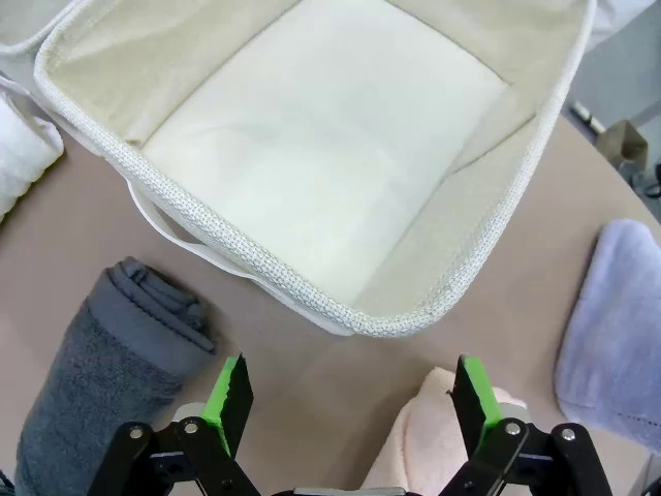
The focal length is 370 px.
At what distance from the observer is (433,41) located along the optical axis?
0.30 meters

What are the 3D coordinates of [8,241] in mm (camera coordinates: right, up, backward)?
(-274, 14, -234)

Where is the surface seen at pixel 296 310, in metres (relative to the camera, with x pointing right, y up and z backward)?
(-0.023, -0.035, -0.247)

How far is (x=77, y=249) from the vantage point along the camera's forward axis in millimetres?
240

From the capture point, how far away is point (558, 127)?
0.30m

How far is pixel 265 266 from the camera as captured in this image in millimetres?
115

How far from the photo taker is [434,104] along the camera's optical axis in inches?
11.17

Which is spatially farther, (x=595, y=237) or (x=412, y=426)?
(x=595, y=237)

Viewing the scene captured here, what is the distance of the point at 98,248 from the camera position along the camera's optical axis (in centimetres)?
24.3

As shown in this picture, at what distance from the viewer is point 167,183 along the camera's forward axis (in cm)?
11.6

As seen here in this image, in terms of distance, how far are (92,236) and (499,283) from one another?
0.31 m

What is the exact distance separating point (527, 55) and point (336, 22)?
0.17 m

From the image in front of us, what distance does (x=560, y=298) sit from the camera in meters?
0.27

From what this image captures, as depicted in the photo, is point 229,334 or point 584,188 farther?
point 584,188

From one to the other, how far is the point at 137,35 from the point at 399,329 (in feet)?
0.69

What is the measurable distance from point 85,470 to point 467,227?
234 mm

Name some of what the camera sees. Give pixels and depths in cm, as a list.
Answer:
- periwinkle-blue cone (619,331): 20.5 cm

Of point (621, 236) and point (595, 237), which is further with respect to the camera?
point (595, 237)
